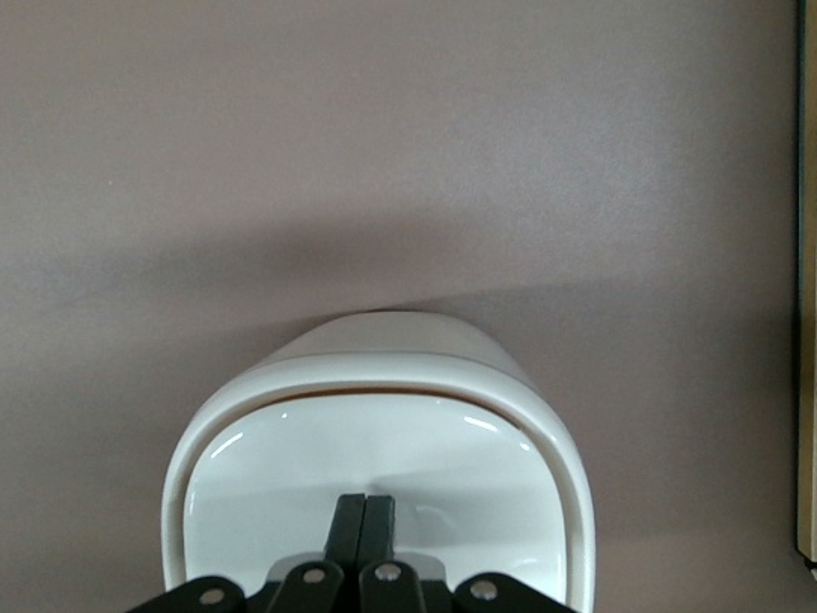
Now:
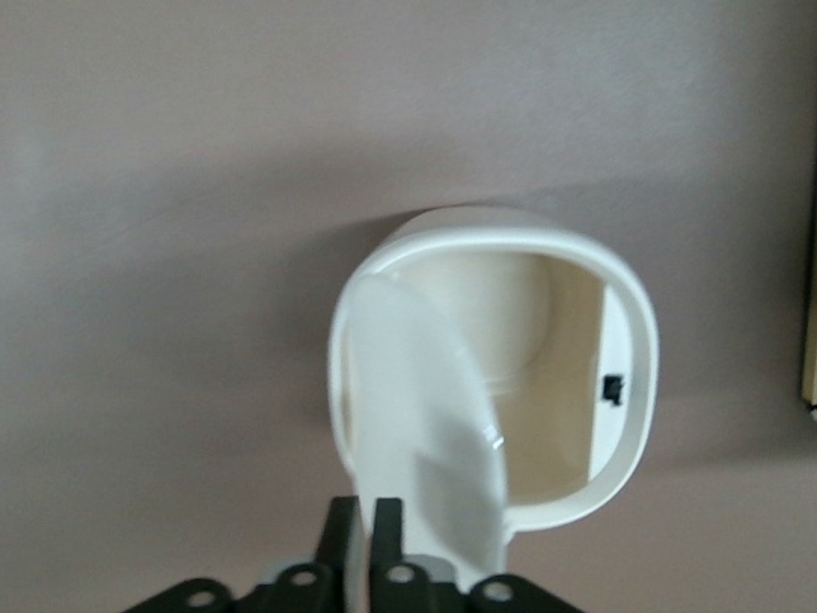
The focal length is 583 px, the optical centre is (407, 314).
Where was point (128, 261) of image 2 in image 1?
[5, 370]
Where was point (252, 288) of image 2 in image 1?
[146, 404]
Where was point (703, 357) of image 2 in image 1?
[677, 496]
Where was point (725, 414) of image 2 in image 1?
[708, 566]
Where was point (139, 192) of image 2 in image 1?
[21, 292]
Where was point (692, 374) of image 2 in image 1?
[665, 516]
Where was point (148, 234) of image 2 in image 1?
[29, 339]
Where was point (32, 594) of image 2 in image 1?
out of view
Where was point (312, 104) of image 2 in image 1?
[218, 199]
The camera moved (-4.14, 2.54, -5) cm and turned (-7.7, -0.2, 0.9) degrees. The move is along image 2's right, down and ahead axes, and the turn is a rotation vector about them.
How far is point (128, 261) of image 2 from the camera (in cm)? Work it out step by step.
Match in image 1: (5, 370)
Lens distortion: small
Without the rotation = (5, 370) rotated by (7.7, 0.2, -0.9) degrees = (10, 298)
Parallax in x = 10 - 128 = -118 px
Pixels from centre = 10 - 407 = -397 px
Depth = (focal length * move right - pixels from centre * move ahead) / parallax = (583 * (-4.14) - (-397) * (-5)) / (-118) = (-2413.62 - 1985) / (-118) = -4398.62 / (-118) = 37.3 cm
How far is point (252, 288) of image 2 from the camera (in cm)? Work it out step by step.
Match in image 1: (146, 404)
Lens distortion: small
Without the rotation = (146, 404) rotated by (7.7, 0.2, -0.9) degrees = (152, 329)
Parallax in x = 152 - 252 = -100 px
Pixels from centre = 152 - 407 = -255 px
Depth = (focal length * move right - pixels from centre * move ahead) / parallax = (583 * (-4.14) - (-255) * (-5)) / (-100) = (-2413.62 - 1275) / (-100) = -3688.62 / (-100) = 36.9 cm
